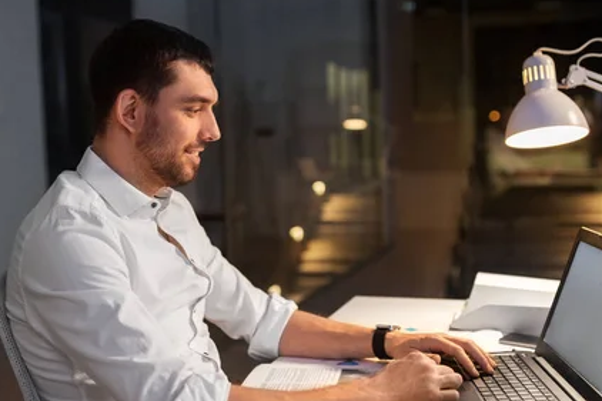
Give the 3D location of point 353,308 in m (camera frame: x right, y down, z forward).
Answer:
(0.14, 0.28, 2.02)

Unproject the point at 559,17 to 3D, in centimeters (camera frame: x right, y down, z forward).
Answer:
(115, -81, 342)

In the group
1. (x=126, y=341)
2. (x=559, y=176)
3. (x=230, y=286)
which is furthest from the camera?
(x=559, y=176)

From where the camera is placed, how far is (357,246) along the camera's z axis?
4151 millimetres

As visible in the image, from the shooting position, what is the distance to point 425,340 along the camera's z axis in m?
1.46

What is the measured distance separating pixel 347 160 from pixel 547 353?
105 inches

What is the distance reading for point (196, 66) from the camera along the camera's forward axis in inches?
55.6

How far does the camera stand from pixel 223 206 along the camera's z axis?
404 centimetres

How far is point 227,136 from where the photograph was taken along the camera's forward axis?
403 cm

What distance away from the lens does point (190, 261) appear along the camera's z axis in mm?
1498

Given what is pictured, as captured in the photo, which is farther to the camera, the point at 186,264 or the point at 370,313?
the point at 370,313

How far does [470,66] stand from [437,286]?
3.47ft

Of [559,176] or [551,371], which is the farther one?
[559,176]

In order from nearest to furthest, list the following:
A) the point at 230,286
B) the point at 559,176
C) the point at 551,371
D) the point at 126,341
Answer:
the point at 126,341, the point at 551,371, the point at 230,286, the point at 559,176

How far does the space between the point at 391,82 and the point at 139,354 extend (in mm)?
2931

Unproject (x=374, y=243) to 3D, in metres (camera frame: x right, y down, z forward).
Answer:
(0.38, 0.22, 4.02)

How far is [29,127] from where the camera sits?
3.20 meters

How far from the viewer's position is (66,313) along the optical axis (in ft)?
3.69

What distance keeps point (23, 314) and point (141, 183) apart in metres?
0.32

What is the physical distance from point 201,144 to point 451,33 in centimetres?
240

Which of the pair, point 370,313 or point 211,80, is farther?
point 370,313

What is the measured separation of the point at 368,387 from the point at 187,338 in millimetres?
420

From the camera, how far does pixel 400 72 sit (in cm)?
376
